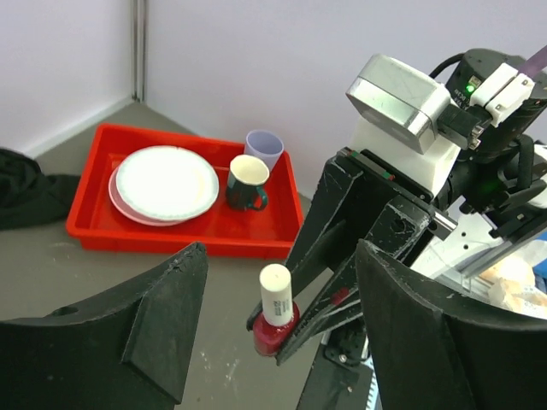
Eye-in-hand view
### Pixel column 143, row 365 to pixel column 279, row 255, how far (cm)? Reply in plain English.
The Euclidean distance from pixel column 143, row 365 to pixel column 279, row 255 measures 63.1 centimetres.

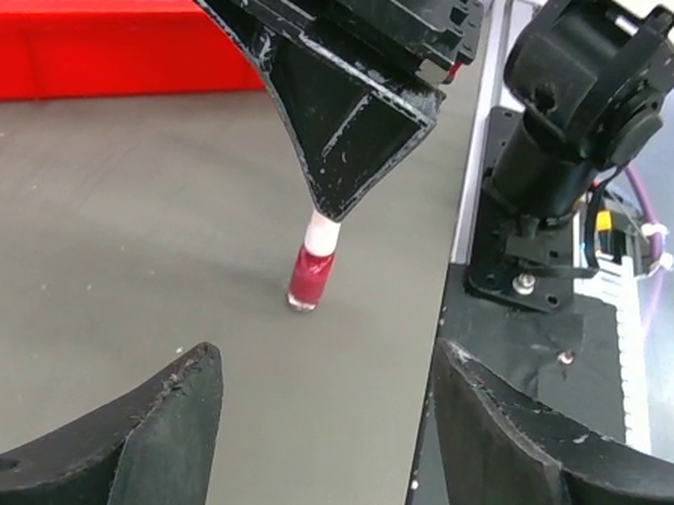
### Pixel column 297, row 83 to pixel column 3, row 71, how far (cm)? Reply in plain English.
The Euclidean distance from pixel column 297, row 83 to pixel column 3, row 71 measures 25.9 centimetres.

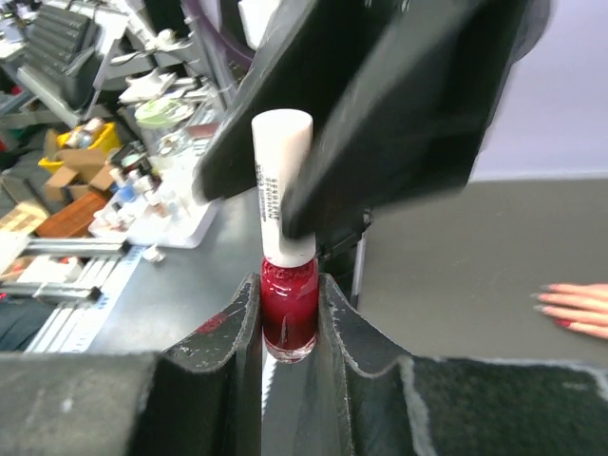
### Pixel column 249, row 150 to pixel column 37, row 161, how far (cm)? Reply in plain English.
The Euclidean distance from pixel column 249, row 150 to pixel column 37, row 161 measures 354.1 centimetres.

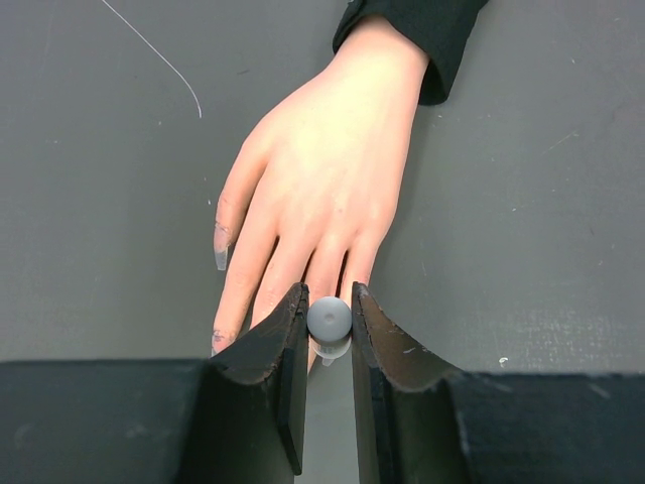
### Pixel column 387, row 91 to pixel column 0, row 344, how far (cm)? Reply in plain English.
The Euclidean distance from pixel column 387, row 91 to pixel column 0, row 344 measures 27.2 centimetres.

